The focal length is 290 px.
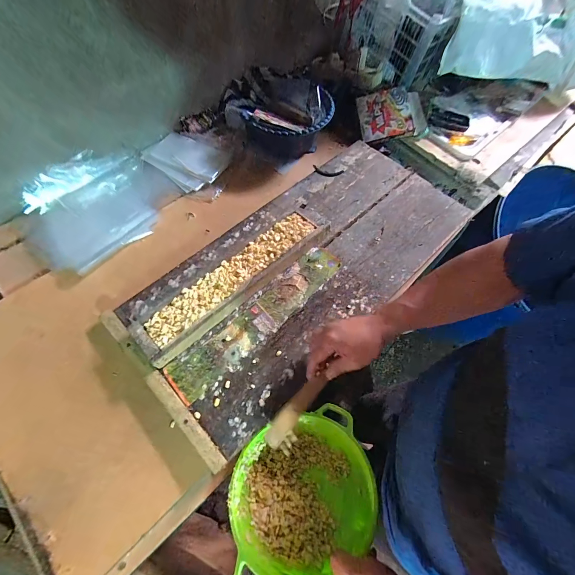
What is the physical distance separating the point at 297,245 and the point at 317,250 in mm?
57

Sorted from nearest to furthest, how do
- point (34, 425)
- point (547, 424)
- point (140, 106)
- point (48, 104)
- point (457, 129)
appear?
point (547, 424), point (34, 425), point (48, 104), point (140, 106), point (457, 129)

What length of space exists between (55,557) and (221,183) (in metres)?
0.736

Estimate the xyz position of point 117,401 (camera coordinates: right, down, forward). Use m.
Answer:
(-0.292, 0.195, 0.494)

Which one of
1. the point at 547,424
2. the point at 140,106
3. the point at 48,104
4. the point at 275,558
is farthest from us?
the point at 140,106

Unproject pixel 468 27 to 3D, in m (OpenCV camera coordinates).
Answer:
(0.441, -0.634, 0.703)

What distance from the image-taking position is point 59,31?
49.7 centimetres

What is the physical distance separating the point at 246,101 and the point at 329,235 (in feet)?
1.628

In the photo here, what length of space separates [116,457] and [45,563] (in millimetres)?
146

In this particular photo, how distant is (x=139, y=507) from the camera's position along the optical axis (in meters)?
0.429

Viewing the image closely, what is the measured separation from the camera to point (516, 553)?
196 mm

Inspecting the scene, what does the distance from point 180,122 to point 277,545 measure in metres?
0.931

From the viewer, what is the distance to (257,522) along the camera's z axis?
44.7cm

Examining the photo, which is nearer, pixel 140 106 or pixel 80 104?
pixel 80 104

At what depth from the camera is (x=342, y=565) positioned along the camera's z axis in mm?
333

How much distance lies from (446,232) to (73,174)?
85.5 centimetres

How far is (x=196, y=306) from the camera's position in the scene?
514mm

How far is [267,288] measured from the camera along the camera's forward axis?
57.4cm

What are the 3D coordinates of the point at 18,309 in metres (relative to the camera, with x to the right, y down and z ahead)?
(-0.520, 0.043, 0.554)

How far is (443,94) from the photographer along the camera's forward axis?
83.8cm

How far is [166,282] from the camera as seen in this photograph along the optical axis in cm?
57.9

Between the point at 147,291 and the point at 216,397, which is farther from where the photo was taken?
the point at 147,291

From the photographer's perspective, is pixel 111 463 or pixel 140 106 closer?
pixel 111 463
